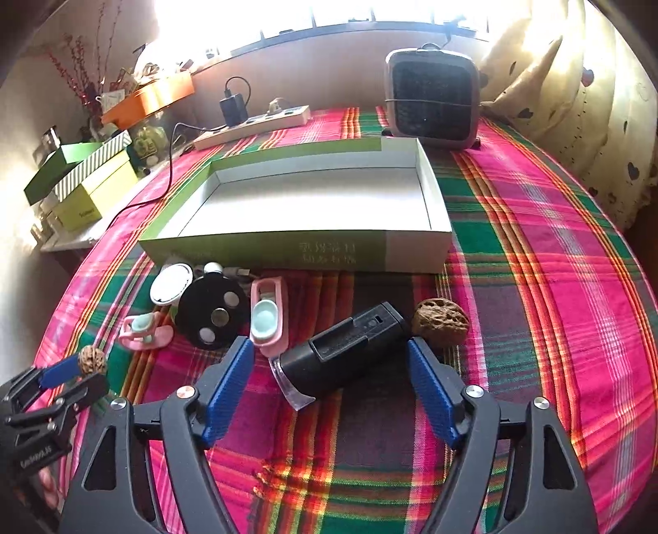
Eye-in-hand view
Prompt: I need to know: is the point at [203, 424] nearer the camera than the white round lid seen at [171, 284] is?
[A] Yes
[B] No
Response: A

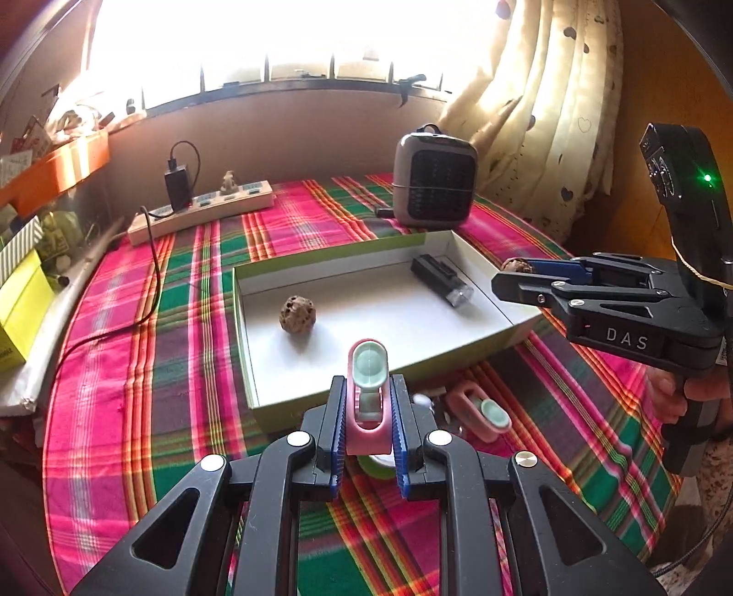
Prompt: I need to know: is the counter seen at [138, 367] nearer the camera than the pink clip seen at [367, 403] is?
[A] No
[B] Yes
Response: A

